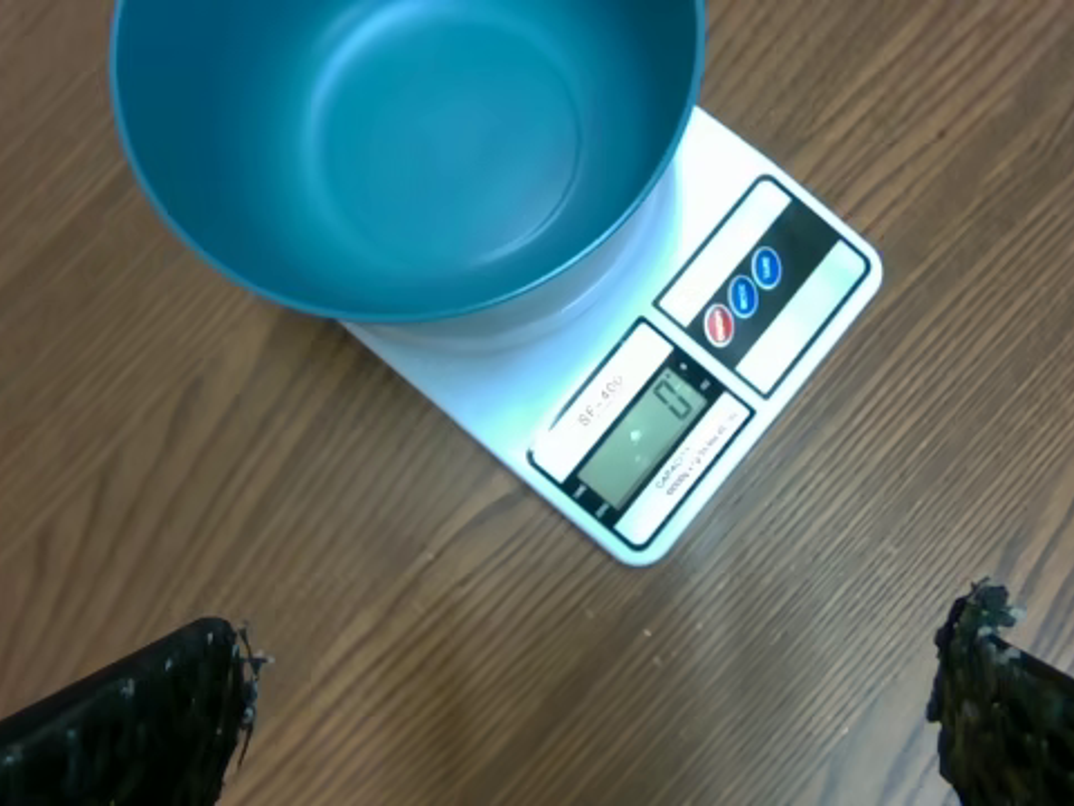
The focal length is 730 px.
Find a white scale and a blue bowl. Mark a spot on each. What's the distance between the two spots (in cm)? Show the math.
White scale: at (625, 377), depth ≈ 26.6 cm
Blue bowl: at (397, 153), depth ≈ 26.2 cm
Offset across the image ≈ 11.6 cm
Depth offset = 26.6 - 26.2 = 0.4 cm
Total distance = √(offset across the image² + depth offset²) = √(11.6² + 0.4²) = 11.6 cm
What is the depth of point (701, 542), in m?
0.277
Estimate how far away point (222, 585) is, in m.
0.281
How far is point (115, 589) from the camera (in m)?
0.282
